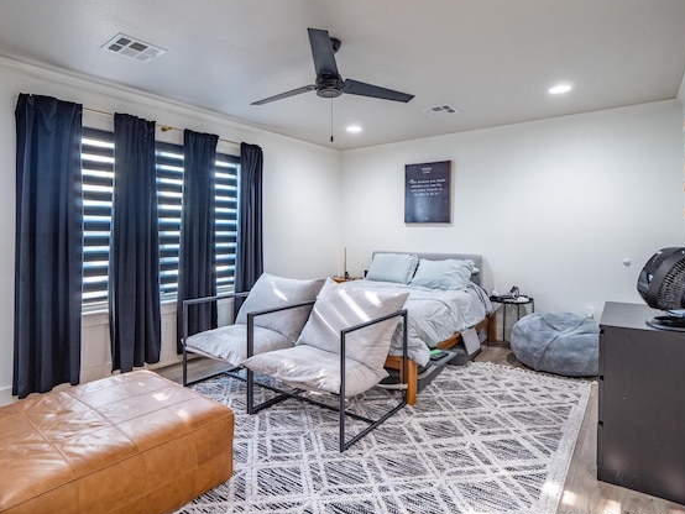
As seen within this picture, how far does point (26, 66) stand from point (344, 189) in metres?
3.99

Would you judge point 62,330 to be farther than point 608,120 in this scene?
No

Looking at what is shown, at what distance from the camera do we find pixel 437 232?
17.6 feet

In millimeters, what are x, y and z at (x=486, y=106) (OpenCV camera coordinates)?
(1428, -1491, 4008)

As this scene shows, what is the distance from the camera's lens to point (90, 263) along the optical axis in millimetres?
3470

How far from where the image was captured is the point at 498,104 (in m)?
3.93

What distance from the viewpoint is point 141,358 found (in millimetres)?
3761

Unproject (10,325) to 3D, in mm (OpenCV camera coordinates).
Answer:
(-2457, 504, 3091)

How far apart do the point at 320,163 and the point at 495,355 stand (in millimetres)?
3411

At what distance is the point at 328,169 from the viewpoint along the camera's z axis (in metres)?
6.01

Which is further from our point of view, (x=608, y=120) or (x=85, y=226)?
(x=608, y=120)

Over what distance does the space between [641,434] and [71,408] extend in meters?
2.81

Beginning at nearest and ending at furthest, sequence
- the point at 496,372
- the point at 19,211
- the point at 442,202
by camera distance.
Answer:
the point at 19,211 < the point at 496,372 < the point at 442,202

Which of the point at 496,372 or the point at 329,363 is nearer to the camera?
the point at 329,363

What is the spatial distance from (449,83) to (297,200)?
2676mm

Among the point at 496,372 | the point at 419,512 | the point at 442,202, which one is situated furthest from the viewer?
the point at 442,202

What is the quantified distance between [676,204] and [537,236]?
1266mm

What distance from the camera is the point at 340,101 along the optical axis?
12.8 feet

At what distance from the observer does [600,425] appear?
2127 millimetres

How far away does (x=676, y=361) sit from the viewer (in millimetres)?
1939

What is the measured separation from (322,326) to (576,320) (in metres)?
2.66

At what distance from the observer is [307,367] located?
105 inches

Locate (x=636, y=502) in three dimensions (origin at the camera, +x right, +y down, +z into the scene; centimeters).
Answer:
(141, 117, 200)
